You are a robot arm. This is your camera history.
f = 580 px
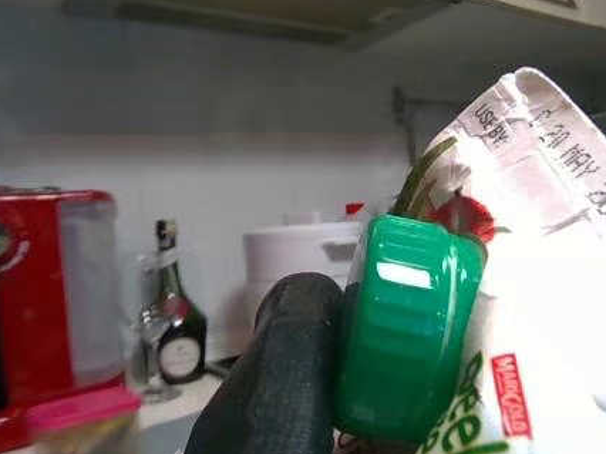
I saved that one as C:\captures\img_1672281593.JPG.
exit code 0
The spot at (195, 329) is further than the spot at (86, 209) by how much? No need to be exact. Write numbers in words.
sixteen centimetres
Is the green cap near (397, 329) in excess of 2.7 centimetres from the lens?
yes
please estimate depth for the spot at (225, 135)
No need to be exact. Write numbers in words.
one hundred three centimetres
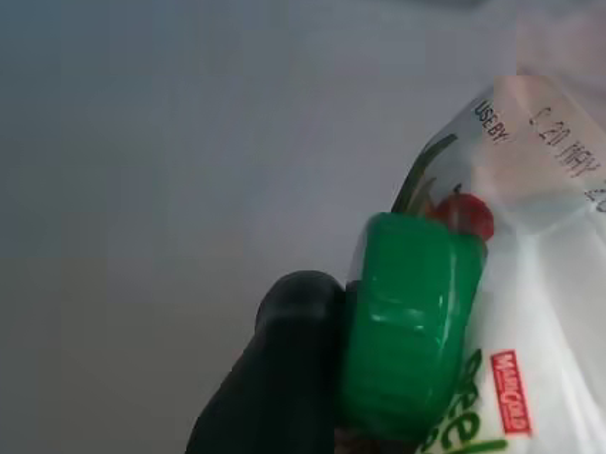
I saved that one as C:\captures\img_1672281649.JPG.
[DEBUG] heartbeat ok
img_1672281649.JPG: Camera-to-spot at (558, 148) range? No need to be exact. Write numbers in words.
eight centimetres
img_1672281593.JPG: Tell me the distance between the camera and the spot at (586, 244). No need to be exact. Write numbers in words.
seven centimetres
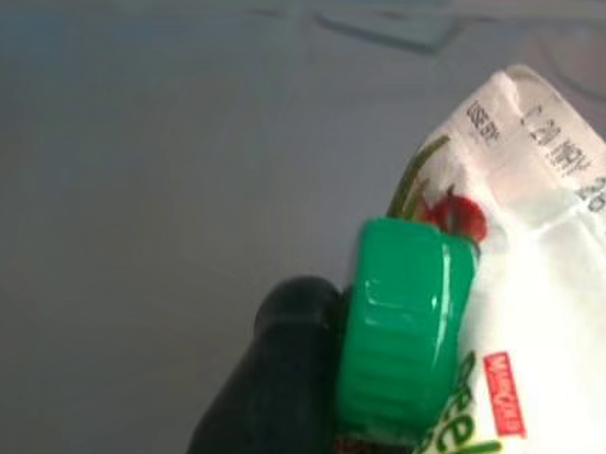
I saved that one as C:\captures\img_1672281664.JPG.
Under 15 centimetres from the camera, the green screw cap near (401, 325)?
yes
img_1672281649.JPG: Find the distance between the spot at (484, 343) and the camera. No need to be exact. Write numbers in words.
six centimetres
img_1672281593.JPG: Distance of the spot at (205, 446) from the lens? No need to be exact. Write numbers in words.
six centimetres
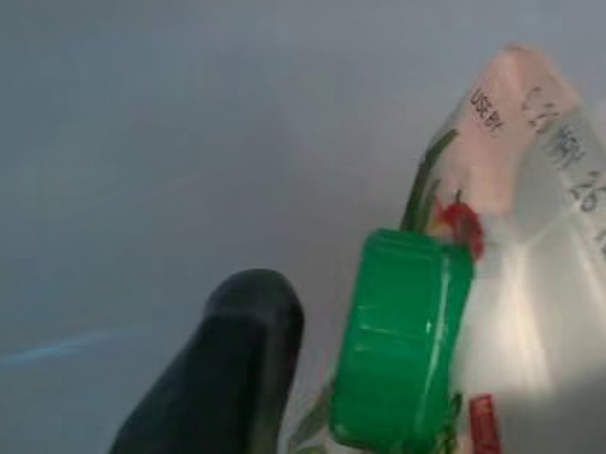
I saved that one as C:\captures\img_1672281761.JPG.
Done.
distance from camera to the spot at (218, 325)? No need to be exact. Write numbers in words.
seven centimetres
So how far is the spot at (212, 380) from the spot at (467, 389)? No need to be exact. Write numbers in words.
three centimetres
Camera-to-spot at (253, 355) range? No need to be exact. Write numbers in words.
seven centimetres
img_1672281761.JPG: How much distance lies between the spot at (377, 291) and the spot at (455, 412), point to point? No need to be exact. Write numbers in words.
two centimetres
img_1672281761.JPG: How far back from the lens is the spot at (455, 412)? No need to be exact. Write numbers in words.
seven centimetres
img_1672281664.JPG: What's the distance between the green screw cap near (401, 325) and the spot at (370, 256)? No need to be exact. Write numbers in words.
one centimetre
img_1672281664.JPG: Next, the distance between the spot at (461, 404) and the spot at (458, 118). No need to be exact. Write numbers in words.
four centimetres
